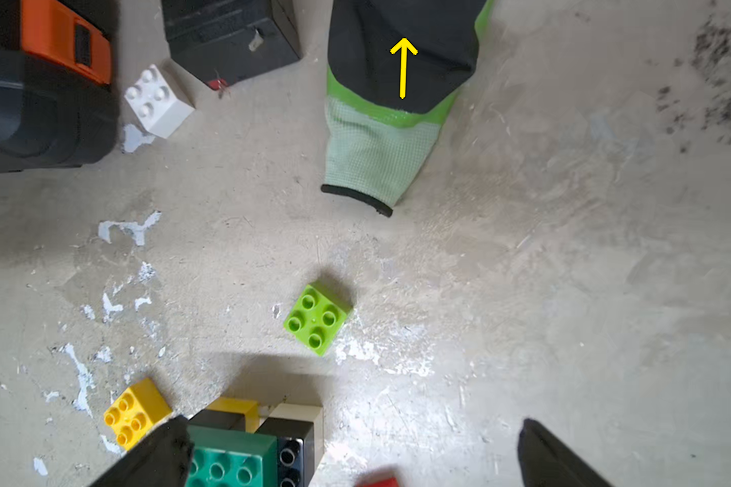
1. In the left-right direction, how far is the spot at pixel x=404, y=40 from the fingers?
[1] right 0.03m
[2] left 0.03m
[1]
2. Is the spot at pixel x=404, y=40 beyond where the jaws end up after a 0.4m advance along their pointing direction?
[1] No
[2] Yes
[1]
